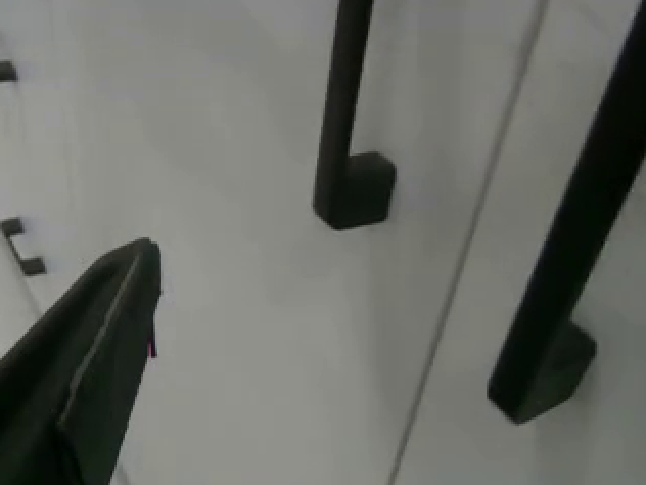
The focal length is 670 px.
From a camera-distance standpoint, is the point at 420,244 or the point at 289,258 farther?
the point at 289,258

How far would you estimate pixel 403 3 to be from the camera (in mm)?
187

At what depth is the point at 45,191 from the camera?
644mm

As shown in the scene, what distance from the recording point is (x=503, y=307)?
18.2 cm

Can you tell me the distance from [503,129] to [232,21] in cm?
14.4

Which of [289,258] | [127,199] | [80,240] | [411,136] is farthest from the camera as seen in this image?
[80,240]

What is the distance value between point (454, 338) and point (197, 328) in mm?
214

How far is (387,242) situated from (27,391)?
14.5cm

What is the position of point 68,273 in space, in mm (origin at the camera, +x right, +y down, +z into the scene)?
(-240, 30, 647)

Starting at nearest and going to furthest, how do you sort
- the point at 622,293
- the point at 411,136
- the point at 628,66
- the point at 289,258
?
the point at 628,66, the point at 622,293, the point at 411,136, the point at 289,258

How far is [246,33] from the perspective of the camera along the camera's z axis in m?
0.264

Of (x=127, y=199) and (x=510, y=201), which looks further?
(x=127, y=199)

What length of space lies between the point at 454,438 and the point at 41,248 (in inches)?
24.31

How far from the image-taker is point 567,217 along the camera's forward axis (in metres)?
0.132

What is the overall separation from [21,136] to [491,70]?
610 mm

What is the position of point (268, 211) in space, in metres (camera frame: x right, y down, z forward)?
(-0.022, -0.012, 0.281)

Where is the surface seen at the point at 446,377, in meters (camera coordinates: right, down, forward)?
(0.039, 0.043, 0.209)

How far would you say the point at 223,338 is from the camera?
354mm

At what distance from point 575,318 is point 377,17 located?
0.336ft

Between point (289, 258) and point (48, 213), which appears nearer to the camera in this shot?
point (289, 258)

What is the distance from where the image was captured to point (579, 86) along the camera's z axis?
147 millimetres

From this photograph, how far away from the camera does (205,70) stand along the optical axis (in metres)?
0.301

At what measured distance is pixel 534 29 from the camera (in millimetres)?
156
